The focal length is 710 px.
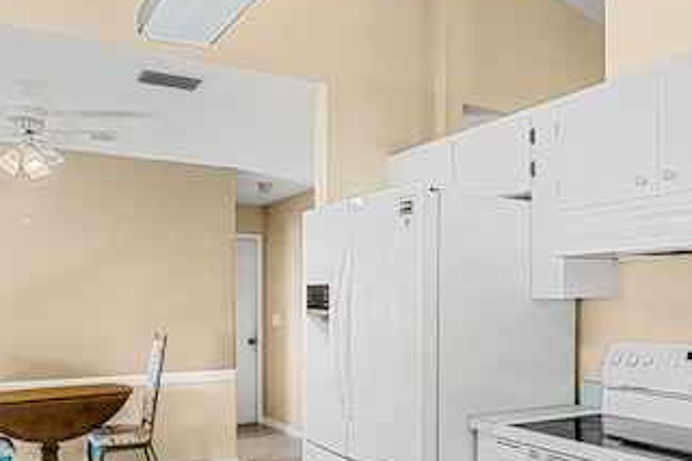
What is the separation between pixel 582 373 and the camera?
9.88ft

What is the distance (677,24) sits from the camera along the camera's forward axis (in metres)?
2.54

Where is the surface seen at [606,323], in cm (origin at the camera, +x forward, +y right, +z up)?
(292, 106, -39)

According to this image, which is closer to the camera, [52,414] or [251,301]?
[52,414]

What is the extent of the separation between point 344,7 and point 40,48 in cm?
150

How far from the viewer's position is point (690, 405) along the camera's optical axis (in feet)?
8.10

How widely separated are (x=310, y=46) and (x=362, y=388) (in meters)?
1.73

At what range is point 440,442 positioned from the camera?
264 centimetres

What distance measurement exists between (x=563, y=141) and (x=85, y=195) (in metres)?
3.67

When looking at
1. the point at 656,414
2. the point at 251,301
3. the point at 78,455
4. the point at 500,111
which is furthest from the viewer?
the point at 251,301

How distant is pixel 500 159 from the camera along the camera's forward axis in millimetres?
3052

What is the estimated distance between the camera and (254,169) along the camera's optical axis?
5400 millimetres

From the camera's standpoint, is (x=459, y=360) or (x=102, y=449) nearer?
(x=459, y=360)

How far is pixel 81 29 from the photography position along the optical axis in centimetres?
301

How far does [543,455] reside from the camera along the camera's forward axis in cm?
231

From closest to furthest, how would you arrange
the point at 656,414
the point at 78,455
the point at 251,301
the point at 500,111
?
1. the point at 656,414
2. the point at 500,111
3. the point at 78,455
4. the point at 251,301

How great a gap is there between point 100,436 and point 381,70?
117 inches

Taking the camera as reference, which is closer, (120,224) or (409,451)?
(409,451)

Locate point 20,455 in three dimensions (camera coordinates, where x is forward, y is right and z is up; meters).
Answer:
(4.67, -2.27, -1.56)

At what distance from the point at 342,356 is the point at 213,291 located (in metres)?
2.83

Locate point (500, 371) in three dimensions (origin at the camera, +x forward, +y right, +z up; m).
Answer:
(2.81, 0.61, -0.57)

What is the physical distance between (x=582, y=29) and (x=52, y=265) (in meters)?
3.85

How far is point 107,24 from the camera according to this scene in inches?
121
